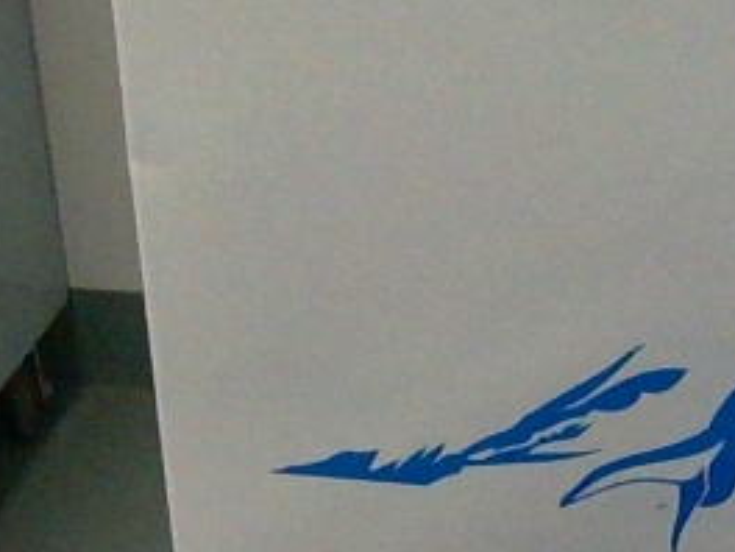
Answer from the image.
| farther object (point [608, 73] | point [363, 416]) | point [363, 416] |
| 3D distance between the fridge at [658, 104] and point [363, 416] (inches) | 5 |
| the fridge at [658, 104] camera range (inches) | 10 |
